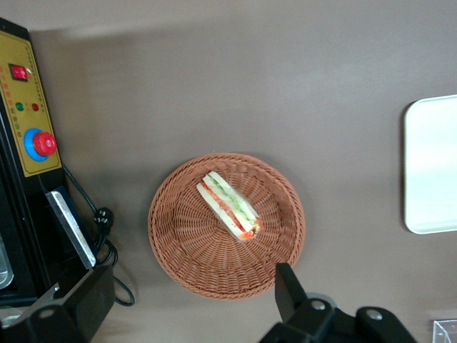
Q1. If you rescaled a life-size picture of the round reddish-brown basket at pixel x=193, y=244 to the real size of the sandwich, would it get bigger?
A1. no

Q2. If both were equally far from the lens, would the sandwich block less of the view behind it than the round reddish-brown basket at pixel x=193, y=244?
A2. yes

